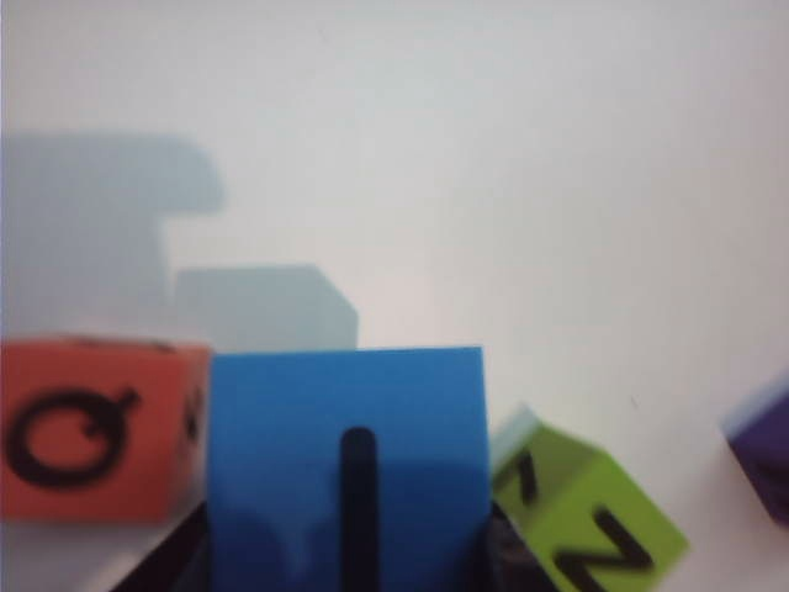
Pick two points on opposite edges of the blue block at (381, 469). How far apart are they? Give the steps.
True span ≈ 4.8 cm
Opposite edges: (208, 469), (487, 469)
Span in the image = 487 - 208 = 279 px
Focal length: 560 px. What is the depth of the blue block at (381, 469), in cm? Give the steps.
Distance from the camera = focal length × true span / span in the image = 560 × 4.8 / 279 = 9.6 cm
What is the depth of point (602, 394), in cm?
24.8
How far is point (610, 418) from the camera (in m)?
0.25
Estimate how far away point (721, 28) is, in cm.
26.7
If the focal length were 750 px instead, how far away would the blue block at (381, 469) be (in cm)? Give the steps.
Distance from the camera = focal length × true span / span in the image = 750 × 4.8 / 279 = 12.9 cm
